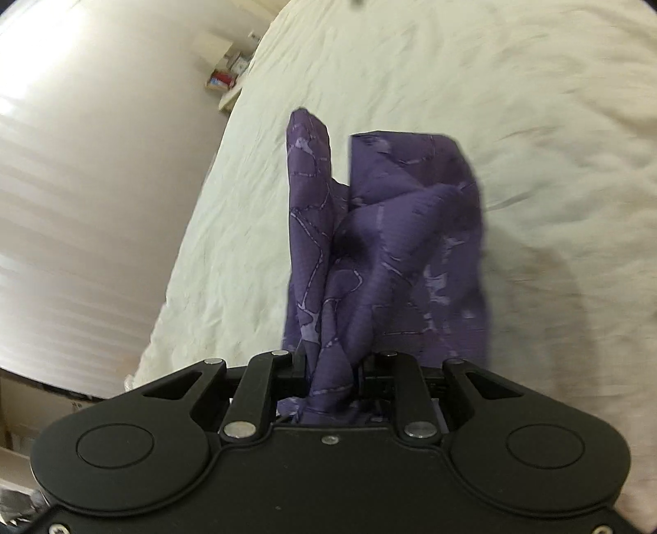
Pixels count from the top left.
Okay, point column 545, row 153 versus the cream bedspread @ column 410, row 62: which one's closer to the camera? point column 545, row 153
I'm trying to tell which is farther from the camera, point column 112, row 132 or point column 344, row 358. point column 112, row 132
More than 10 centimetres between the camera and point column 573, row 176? Yes.
